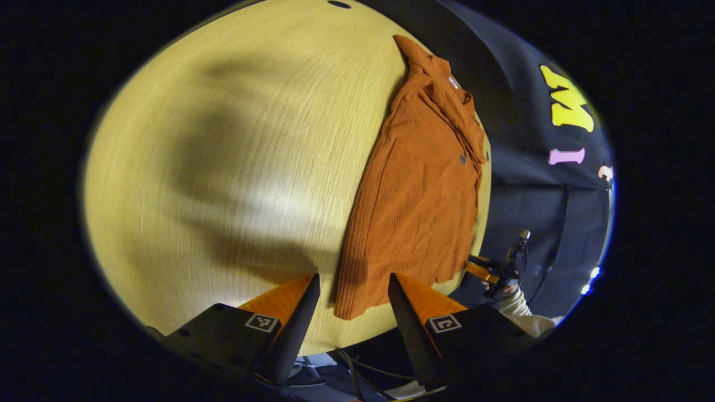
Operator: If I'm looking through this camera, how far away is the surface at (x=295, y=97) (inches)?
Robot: Roughly 4.0 in from the viewpoint.
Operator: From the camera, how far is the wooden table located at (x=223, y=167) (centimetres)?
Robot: The depth is 8.3 cm.
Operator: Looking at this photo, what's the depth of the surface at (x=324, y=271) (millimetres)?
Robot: Close to 138 mm.
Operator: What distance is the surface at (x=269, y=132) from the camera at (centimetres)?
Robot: 9.7 cm or so.
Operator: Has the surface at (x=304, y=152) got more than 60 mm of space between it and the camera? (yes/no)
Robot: Yes.
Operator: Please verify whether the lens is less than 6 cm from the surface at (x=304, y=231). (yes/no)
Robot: No.
